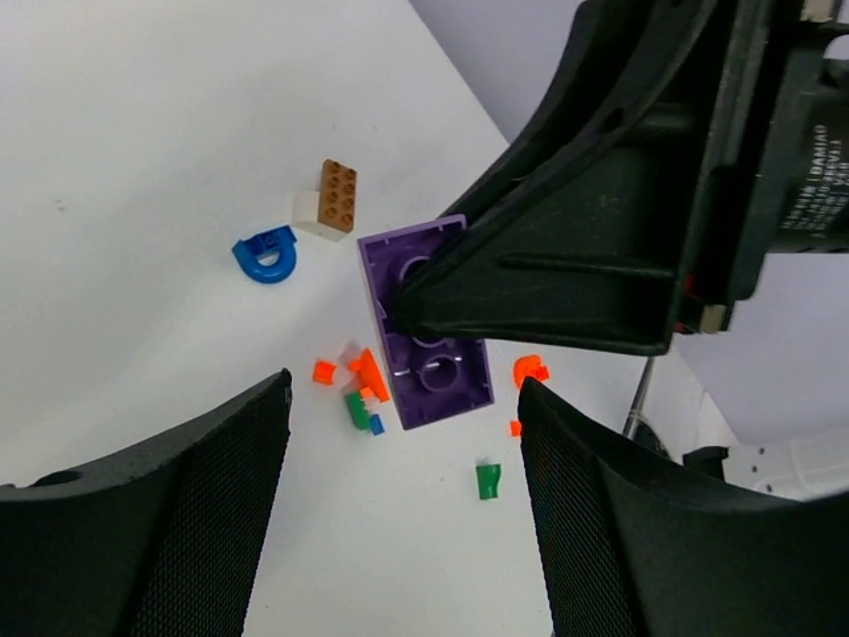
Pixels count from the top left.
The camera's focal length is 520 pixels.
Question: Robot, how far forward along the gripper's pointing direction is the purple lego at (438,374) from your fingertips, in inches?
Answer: roughly 0.3 inches

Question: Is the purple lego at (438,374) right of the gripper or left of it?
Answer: right

